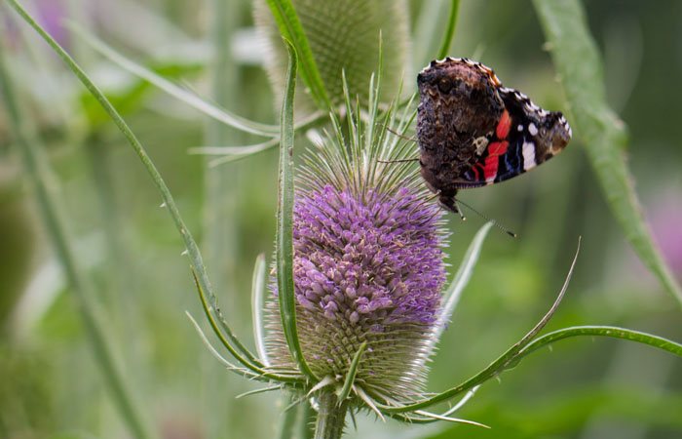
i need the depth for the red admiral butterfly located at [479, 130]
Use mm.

About 322 mm from the camera.

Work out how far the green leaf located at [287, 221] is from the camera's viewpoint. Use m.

Estimated at 0.271 m.

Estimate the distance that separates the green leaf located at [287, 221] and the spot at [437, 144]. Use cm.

Around 6.2 cm.

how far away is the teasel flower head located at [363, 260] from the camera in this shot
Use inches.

It's roughly 11.8 in from the lens.

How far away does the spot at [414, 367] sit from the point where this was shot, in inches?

12.3 in or so.

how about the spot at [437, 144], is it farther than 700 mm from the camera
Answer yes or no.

No.

